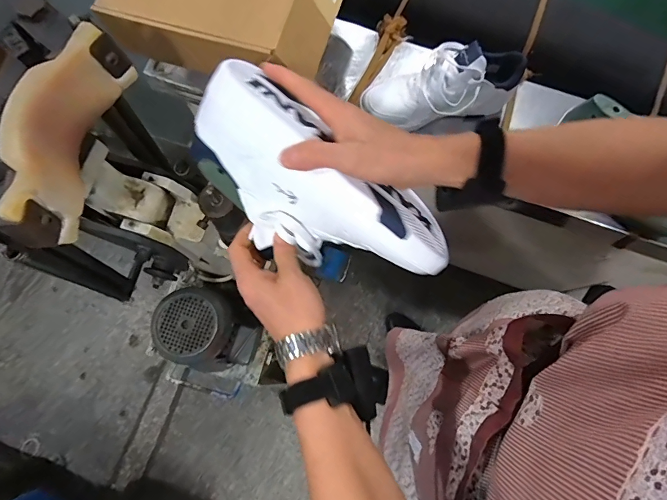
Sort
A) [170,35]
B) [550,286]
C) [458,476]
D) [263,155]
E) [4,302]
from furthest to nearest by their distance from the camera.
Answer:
[4,302] > [550,286] > [170,35] > [458,476] > [263,155]

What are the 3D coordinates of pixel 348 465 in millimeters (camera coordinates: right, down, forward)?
(12, 168, 314)

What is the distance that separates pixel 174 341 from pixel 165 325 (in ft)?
0.131

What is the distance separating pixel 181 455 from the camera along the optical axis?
1.231m

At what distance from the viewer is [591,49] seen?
746 mm

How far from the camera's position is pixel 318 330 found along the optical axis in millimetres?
362

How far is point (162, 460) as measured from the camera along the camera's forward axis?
1.216m

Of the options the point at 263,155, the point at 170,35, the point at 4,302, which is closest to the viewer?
the point at 263,155

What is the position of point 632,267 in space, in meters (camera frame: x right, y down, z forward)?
(0.630, 0.036, 0.851)

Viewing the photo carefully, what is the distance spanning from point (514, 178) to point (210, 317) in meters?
0.685

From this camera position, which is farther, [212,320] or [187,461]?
[187,461]

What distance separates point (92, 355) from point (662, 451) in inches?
56.30

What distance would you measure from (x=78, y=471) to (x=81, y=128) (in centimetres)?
123.2

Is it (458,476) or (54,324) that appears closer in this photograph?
(458,476)

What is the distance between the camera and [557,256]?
0.945 m

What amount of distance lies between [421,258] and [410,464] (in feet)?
1.061

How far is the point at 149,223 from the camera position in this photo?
0.593m

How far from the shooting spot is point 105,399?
48.83 inches

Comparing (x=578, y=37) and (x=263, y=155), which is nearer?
(x=263, y=155)

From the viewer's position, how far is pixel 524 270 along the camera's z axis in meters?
1.142

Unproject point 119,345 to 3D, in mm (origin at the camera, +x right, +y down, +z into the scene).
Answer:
(-678, 303, 1280)

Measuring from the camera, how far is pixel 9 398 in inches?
47.61

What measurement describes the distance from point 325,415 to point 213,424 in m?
1.008
